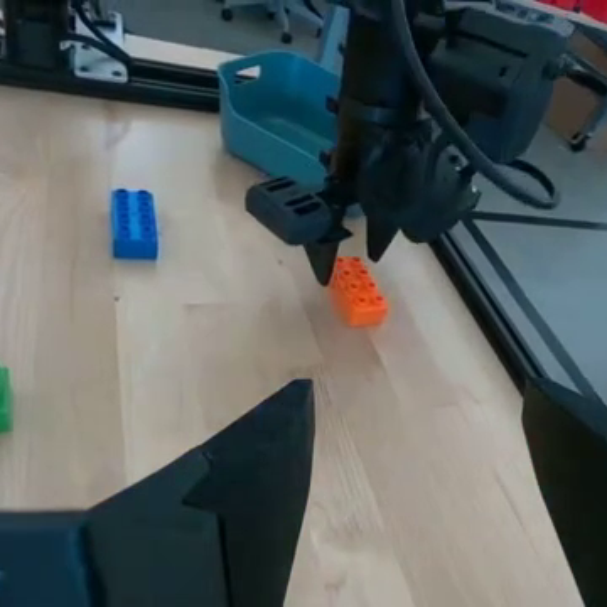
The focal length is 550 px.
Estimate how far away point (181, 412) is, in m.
0.337
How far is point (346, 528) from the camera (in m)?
0.317
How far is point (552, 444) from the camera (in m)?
0.092
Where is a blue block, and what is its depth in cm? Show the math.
Position in the image: (134, 226)
Endpoints: (111, 225), (156, 222)
Size in the image = sqrt((156 - 111)^2 + (225 - 222)^2) = 45 px
Actual size ≈ 3.3 cm
Distance = focal length * actual size / size in the image = 550 * 3.3 / 45 = 40.3 cm
